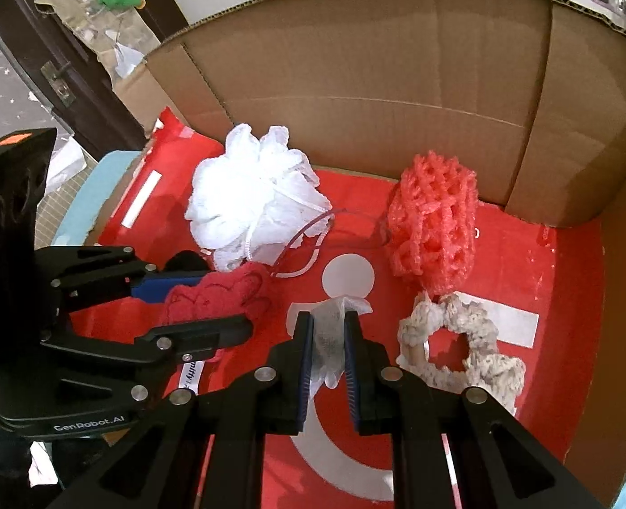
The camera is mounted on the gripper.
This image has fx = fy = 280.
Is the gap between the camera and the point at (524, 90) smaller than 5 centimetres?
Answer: no
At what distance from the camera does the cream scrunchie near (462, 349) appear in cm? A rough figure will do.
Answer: approximately 13 centimetres
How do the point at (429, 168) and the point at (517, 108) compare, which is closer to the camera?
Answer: the point at (517, 108)
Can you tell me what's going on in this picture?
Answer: Black robotic grippers reach into an open box with a red bottom that holds a white puff, a red mesh bundle, a cream scrunchie-like ring and a dark red cloth-like item, with one gripper at a thin whitish piece of material.
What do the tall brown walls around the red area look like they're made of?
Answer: They look like they're made of cardboard.
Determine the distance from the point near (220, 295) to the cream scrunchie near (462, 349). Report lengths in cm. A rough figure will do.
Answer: approximately 13 centimetres
